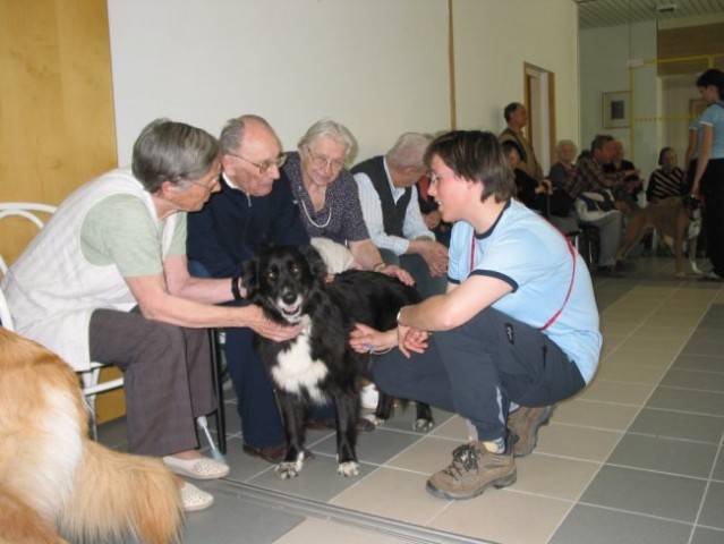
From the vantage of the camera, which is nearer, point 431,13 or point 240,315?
point 240,315

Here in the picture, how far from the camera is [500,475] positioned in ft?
6.80

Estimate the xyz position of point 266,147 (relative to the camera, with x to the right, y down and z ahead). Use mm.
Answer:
(-348, -454, 2482)

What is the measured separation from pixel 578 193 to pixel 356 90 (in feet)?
10.8

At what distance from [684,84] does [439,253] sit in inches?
343

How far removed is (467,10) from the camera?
6.02m

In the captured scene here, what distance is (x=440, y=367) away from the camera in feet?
7.32

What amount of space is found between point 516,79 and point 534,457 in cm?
562

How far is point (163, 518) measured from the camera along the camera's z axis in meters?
1.45

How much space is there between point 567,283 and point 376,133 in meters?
2.90

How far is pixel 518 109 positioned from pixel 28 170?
15.9 ft

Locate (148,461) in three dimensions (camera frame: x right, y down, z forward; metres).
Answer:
(-0.47, 0.42, 1.49)

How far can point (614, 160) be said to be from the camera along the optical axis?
8102 mm

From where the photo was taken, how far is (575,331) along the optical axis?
208cm

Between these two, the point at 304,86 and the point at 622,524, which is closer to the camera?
the point at 622,524

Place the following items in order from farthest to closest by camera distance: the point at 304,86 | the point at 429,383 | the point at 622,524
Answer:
the point at 304,86 → the point at 429,383 → the point at 622,524

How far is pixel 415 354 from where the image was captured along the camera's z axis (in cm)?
224

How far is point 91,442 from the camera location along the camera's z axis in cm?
143

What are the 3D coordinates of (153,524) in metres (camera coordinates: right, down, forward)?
(-0.44, 0.54, 1.44)

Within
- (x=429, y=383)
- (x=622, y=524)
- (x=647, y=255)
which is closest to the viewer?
(x=622, y=524)

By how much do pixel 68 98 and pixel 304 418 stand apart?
1.55 metres

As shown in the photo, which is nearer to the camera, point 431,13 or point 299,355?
point 299,355

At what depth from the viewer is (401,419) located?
2836 millimetres
